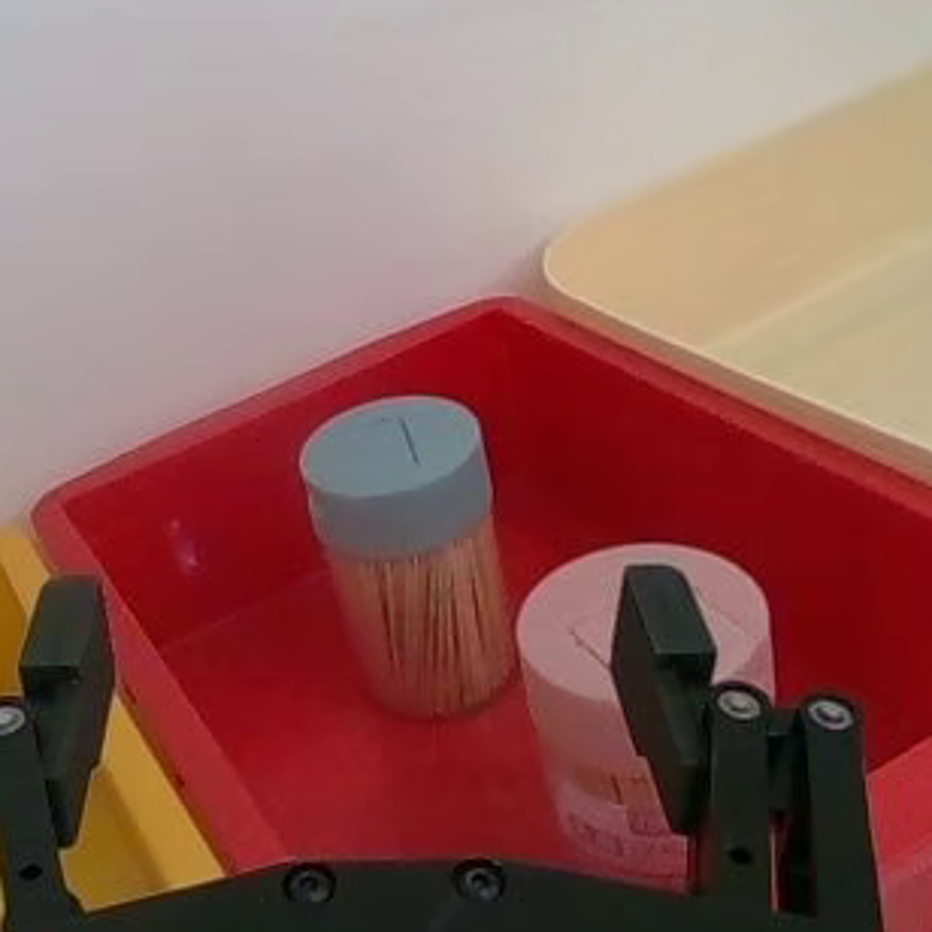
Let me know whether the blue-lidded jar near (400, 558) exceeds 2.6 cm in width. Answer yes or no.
Yes
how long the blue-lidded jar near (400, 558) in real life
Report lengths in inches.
3.7
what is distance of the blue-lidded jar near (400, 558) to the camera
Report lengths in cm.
31.8
